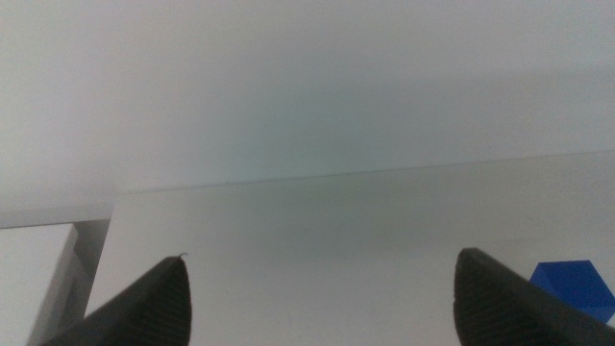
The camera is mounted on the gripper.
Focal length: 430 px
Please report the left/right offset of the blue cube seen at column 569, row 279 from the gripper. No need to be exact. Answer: right: 23 centimetres
